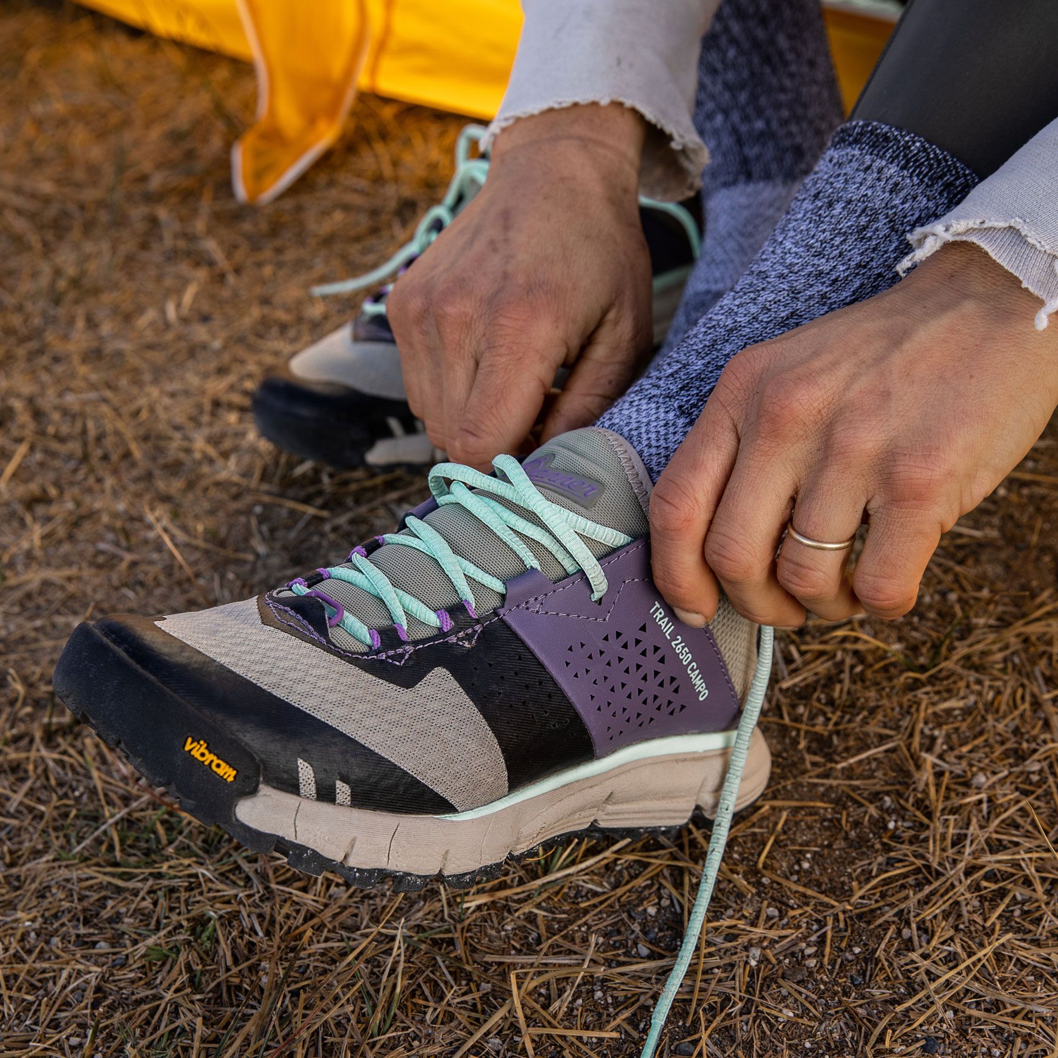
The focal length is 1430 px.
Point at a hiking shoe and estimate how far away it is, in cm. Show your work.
Pixel: (445, 687)
Opposite edges: (75, 713), (768, 639)
Size in pixels = √((768 − 75)² + (713 − 639)²) = 697 px
True size ≈ 24.2 cm
Depth = focal length × true size ÷ size in pixels = 1430 × 24.2 ÷ 697 = 49.6 cm
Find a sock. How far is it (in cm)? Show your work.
Pixel: (799, 271)
Opposite edges: (628, 439), (932, 144)
Size in pixels = √((932 − 628)² + (439 − 144)²) = 424 px
True size ≈ 15.2 cm
Depth = focal length × true size ÷ size in pixels = 1430 × 15.2 ÷ 424 = 51.3 cm
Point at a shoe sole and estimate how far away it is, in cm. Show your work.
Pixel: (381, 830)
Opposite edges: (74, 714), (746, 804)
Size in pixels = √((746 − 74)² + (804 − 714)²) = 678 px
True size ≈ 23.4 cm
Depth = focal length × true size ÷ size in pixels = 1430 × 23.4 ÷ 678 = 49.4 cm
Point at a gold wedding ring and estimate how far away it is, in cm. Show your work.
Pixel: (819, 542)
Opposite edges: (786, 530), (851, 546)
Size in pixels = √((851 − 786)² + (546 − 530)²) = 67 px
True size ≈ 2.1 cm
Depth = focal length × true size ÷ size in pixels = 1430 × 2.1 ÷ 67 = 44.8 cm
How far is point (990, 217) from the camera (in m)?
0.45
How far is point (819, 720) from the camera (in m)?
0.58
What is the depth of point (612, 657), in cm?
50.4
